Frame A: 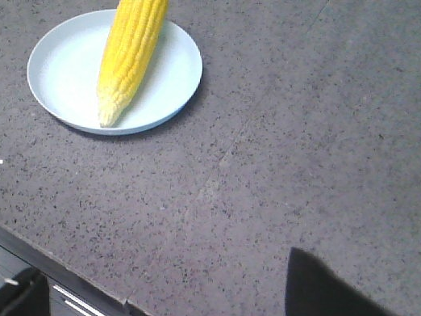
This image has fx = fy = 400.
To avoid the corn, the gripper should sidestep right.
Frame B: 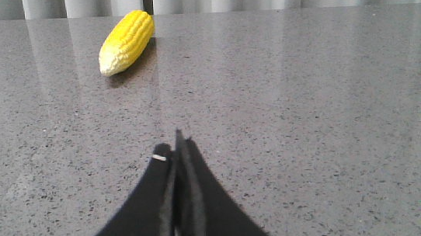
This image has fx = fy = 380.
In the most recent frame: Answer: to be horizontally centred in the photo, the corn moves right.
